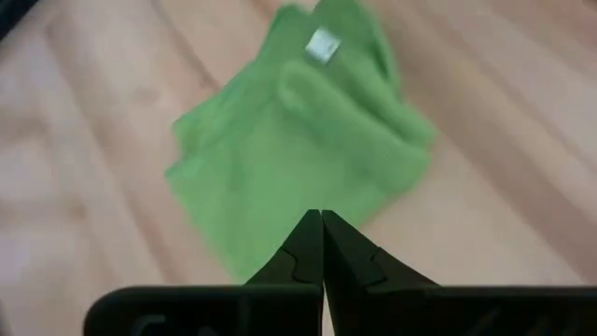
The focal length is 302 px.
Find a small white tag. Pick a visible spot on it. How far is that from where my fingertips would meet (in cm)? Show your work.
Where the fingertips would meet: pixel (325, 222), depth ≈ 10.9 cm
Small white tag: pixel (323, 43), depth ≈ 23.9 cm
Ahead = object depth − fingertip depth = 23.9 − 10.9 = 13.0 cm
Right of the fingertips ≈ 1.1 cm
Down from the fingertips ≈ -12.0 cm
Distance = √(ahead² + right² + down²) = √(13.0² + 1.1² + (-12.0)²) = 17.7 cm
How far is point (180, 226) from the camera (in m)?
0.264
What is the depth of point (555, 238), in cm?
18.7
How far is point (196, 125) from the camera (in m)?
0.264
